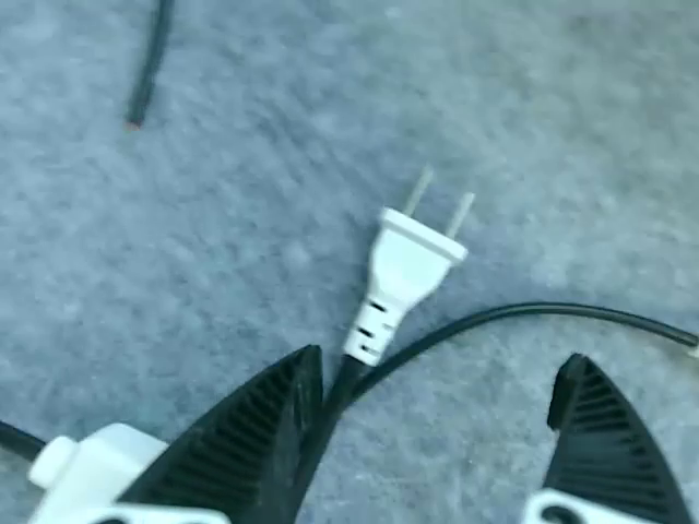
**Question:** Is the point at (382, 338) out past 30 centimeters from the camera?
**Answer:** nope

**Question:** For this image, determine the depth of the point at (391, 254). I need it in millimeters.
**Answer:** Estimated at 143 millimeters.

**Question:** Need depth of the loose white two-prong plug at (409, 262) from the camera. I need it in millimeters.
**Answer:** The loose white two-prong plug at (409, 262) sits about 143 millimeters away.

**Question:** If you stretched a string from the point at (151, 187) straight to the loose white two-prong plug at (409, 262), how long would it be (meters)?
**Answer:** They're about 0.079 meters apart.

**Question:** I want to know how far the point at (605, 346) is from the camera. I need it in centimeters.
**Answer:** 14.9 centimeters from the camera.

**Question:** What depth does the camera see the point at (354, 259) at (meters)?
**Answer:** It's 0.148 meters away.

